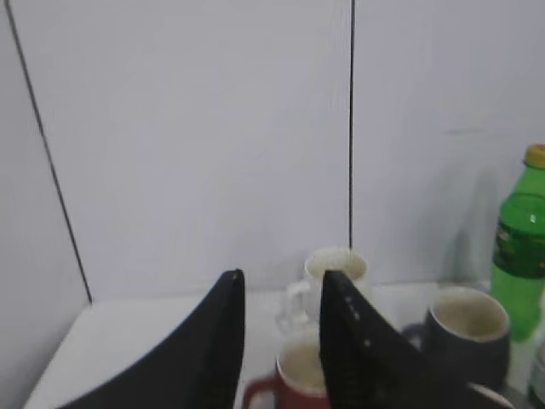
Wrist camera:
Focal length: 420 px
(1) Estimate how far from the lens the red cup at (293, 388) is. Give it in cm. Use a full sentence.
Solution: Measured from the camera, the red cup at (293, 388) is 37.4 centimetres away.
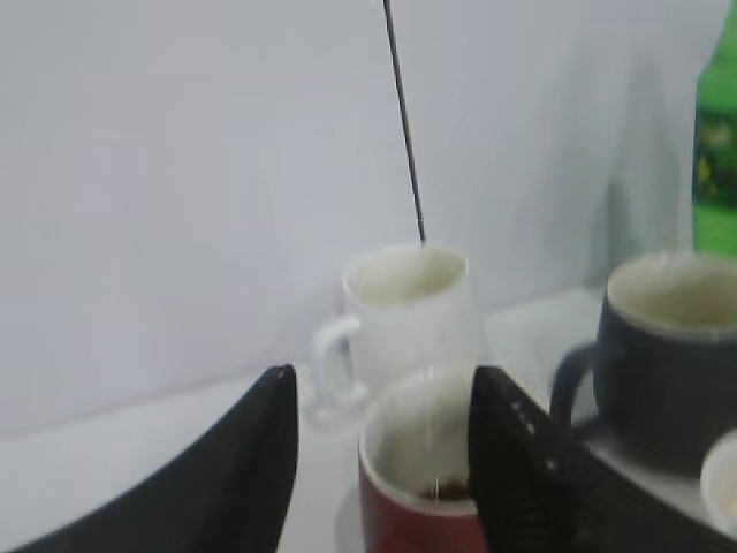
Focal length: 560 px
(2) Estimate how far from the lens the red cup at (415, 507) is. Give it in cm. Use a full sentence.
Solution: Measured from the camera, the red cup at (415, 507) is 19.7 centimetres away.
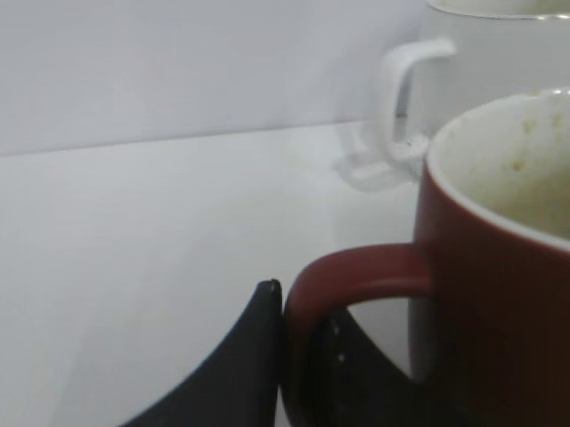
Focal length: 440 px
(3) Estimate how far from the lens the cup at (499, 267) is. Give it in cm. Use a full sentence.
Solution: Measured from the camera, the cup at (499, 267) is 7.0 centimetres away.
